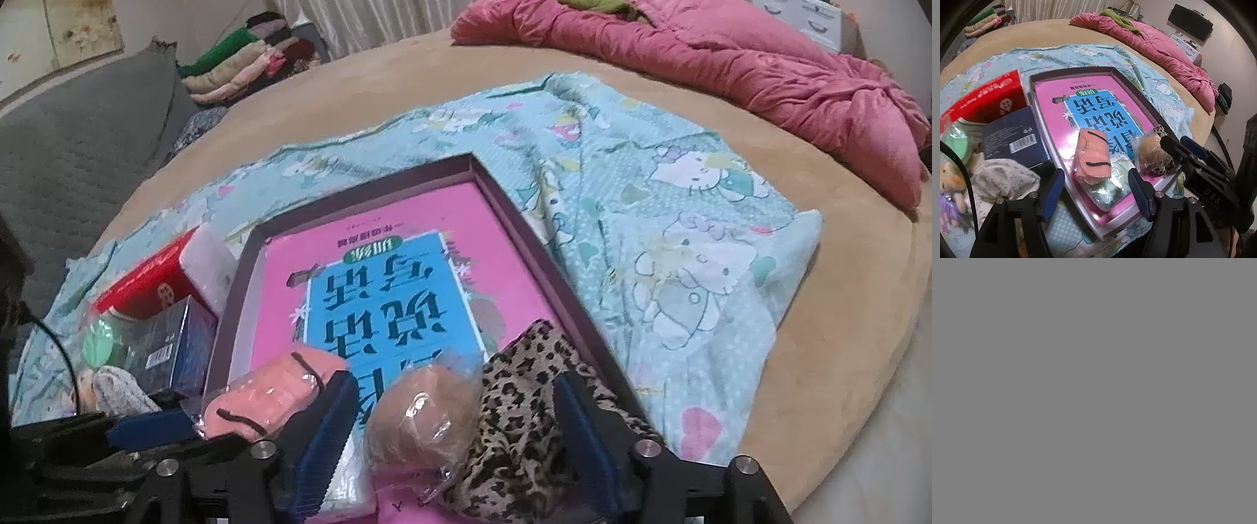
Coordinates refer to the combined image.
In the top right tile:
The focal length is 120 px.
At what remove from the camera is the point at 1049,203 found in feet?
0.235

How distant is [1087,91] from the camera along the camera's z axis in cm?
25.3

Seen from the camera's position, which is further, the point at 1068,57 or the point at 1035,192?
the point at 1068,57

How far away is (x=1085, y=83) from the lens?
0.262m

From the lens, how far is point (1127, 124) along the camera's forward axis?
0.233 meters

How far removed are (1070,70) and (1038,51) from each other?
0.239 meters

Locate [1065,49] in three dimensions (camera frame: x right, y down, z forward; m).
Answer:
(-0.120, -0.341, 0.363)

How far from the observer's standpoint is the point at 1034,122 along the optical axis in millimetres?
118

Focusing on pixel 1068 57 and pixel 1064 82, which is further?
pixel 1068 57

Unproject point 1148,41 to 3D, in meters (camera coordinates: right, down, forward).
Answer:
(0.370, -0.693, 0.608)

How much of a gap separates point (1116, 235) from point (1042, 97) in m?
0.266

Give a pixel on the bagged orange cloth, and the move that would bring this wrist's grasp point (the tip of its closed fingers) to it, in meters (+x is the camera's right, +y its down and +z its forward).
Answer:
(1094, 157), offset (-0.004, -0.014, 0.008)

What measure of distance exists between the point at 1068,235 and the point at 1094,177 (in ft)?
0.302

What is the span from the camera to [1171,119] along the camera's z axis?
287mm

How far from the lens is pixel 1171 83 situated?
0.441 metres

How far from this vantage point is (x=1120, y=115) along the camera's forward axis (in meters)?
0.240

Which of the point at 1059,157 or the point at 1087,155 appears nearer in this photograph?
the point at 1087,155

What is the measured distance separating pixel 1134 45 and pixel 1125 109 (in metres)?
0.625
